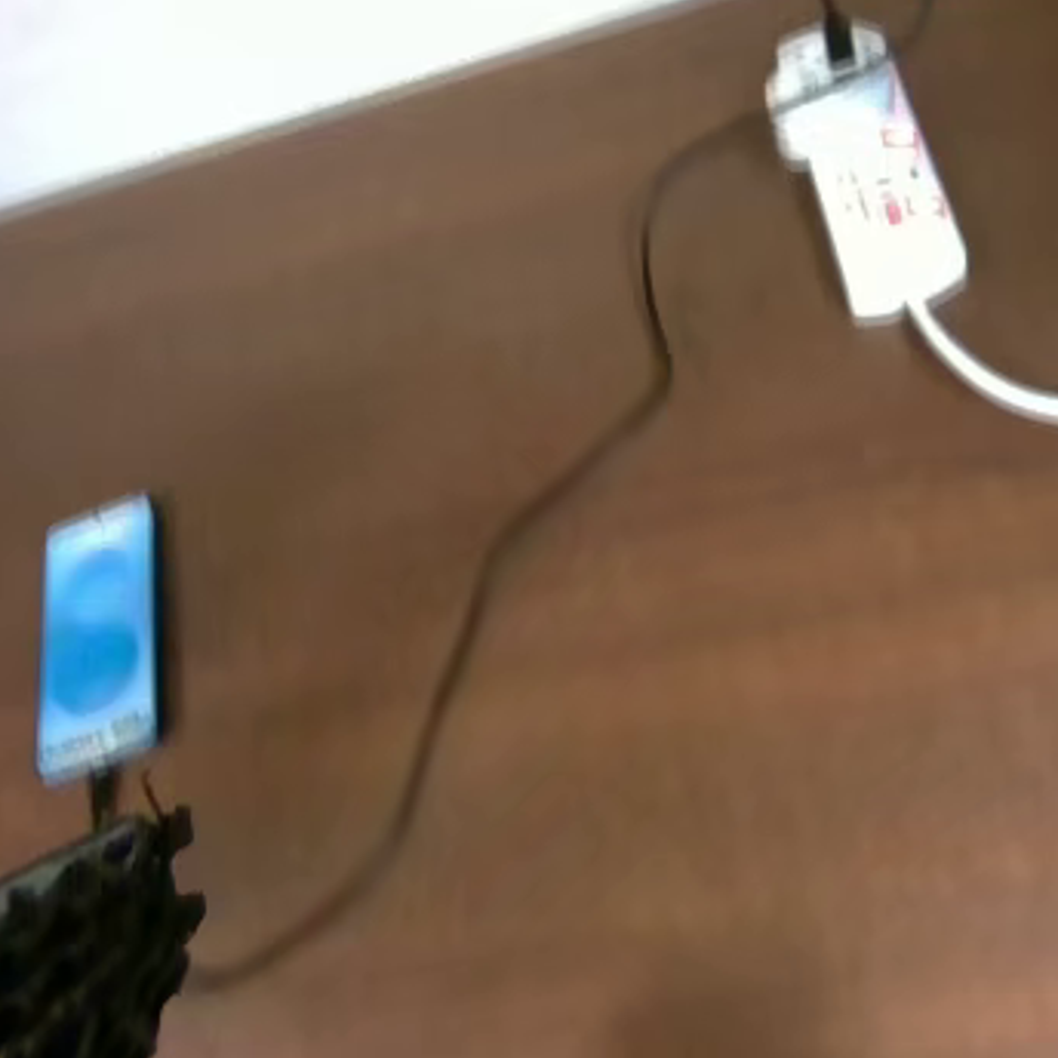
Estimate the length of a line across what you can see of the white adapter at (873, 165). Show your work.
Real size ≈ 6.5 cm
Endpoints: (817, 187), (923, 146)
Apparent size = √((923 - 817)² + (187 - 146)²) = 114 px
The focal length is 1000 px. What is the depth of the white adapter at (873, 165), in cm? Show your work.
Depth = focal length · real size / apparent size = 1000 · 6.5 / 114 = 57.0 cm
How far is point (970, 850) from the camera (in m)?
0.418
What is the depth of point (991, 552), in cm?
47.4
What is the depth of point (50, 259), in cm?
74.7
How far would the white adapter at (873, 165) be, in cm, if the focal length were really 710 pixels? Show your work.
Depth = focal length · real size / apparent size = 710 · 6.5 / 114 = 40.5 cm
